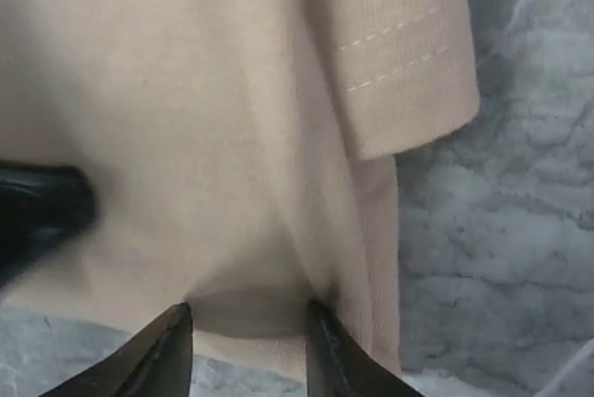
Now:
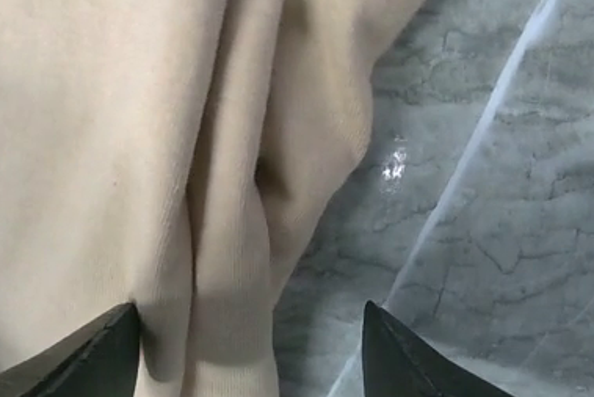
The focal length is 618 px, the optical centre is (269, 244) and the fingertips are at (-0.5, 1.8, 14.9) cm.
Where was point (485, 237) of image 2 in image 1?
out of view
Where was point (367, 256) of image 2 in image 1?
[501, 371]
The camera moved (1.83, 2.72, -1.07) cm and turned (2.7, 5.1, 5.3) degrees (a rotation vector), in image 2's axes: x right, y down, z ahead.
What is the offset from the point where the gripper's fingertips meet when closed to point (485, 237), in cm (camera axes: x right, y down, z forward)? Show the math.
In image 1: out of view, so can't triangulate
Depth by eye: about 13.6 cm
Right of the camera = (x - centre x) * depth / focal length = (485 - 269) * 13.6 / 618 = 4.8 cm
Down from the camera = (y - centre y) * depth / focal length = (237 - 244) * 13.6 / 618 = -0.2 cm
From the fingertips = (right, down, depth) - fingertips = (4.8, -0.2, 13.6) - (-0.5, 1.8, 14.9) = (5.3, -2.0, -1.3) cm
Between the fingers? no
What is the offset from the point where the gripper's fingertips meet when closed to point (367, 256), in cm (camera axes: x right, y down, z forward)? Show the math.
In image 1: (501, 371)
Lens distortion: small
With the camera's turn undone = (501, 371) rotated by (-2.7, -5.1, -5.3) degrees = (454, 378)
Shift in y = 378 - 256 = 122 px
Pixels from centre = 378 - 244 = 134 px
Depth = (focal length * move down - pixels from centre * move ahead) / shift = (618 * 2.72 - 134 * (-1.07)) / 122 = (1680.96 - (-143.38)) / 122 = 1824.34 / 122 = 15.0 cm
Right of the camera = (x - centre x) * depth / focal length = (367 - 269) * 15.0 / 618 = 2.4 cm
Down from the camera = (y - centre y) * depth / focal length = (256 - 244) * 15.0 / 618 = 0.3 cm
From the fingertips = (right, down, depth) - fingertips = (2.4, 0.3, 15.0) - (-0.5, 1.8, 14.9) = (2.9, -1.5, 0.1) cm
Between the fingers? maybe
